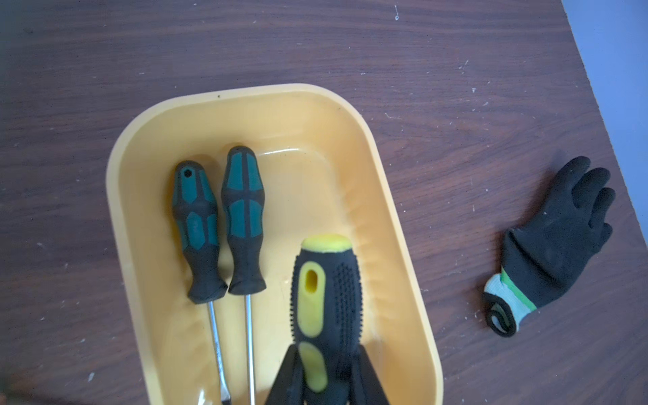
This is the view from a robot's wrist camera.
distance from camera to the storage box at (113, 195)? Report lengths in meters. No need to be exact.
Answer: 0.12 m
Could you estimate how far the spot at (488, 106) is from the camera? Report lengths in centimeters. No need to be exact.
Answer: 28 cm
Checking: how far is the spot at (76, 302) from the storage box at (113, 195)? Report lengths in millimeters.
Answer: 104 mm
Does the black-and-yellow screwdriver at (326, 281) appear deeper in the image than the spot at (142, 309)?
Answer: no
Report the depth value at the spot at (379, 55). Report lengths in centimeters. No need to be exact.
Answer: 25 cm
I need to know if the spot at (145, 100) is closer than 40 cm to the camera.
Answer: yes
